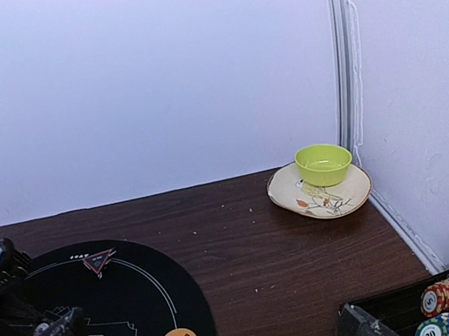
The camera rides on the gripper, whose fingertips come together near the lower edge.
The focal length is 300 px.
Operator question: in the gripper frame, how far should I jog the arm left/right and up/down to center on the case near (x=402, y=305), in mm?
In gripper coordinates, pointing the fingers straight at the case near (x=402, y=305) calls for a shift of 234 millimetres right and 178 millimetres down.
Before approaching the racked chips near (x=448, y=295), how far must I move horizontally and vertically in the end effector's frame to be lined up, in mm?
The gripper should go 278 millimetres right and 145 millimetres down.
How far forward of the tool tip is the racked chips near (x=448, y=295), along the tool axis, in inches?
4.2 inches ahead.
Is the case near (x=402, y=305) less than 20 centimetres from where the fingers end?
No.
